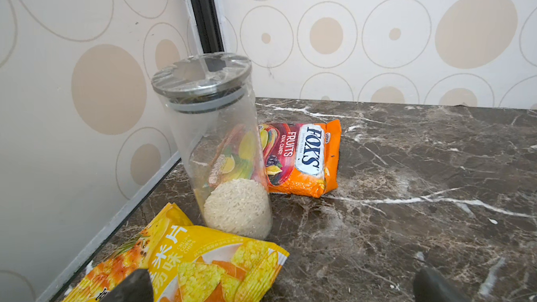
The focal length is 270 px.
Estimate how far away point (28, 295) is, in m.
0.262
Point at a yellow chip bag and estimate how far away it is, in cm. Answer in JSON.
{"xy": [214, 270], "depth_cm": 18.7}
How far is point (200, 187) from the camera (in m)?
0.210
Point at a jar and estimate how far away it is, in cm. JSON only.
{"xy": [204, 87], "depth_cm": 16.1}
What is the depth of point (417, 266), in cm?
21.6
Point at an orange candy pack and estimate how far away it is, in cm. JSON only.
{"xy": [301, 147], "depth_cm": 31.3}
